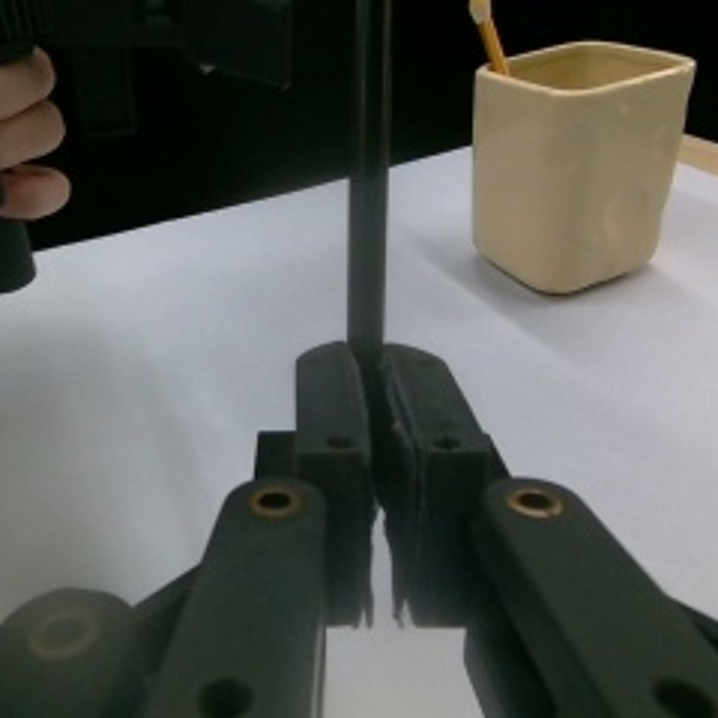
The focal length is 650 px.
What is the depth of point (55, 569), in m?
0.249
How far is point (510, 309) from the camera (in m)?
0.350
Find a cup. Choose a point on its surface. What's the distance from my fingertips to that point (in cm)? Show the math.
Where the fingertips would meet: at (358, 395), depth ≈ 11.2 cm
Cup: at (578, 166), depth ≈ 30.4 cm
Ahead = object depth − fingertip depth = 30.4 − 11.2 = 19.2 cm
Right of the fingertips ≈ 11.9 cm
Down from the fingertips ≈ -9.7 cm
Total distance = √(ahead² + right² + down²) = √(19.2² + 11.9² + (-9.7)²) = 24.6 cm
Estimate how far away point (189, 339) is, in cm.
36.9
